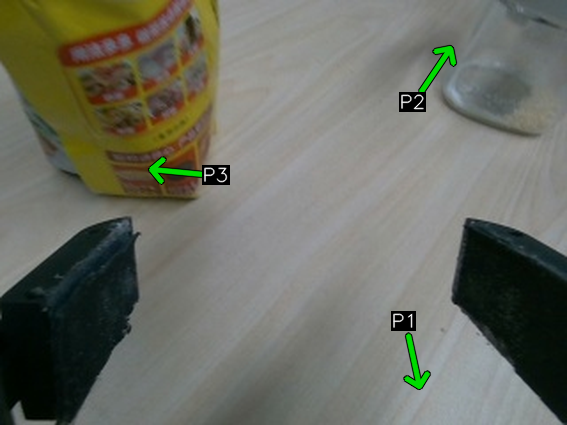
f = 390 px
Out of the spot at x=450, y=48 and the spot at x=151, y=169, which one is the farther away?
The spot at x=450, y=48.

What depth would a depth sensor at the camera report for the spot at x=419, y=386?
Approximately 14.8 cm.

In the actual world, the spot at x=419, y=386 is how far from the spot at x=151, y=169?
Approximately 13.2 cm.

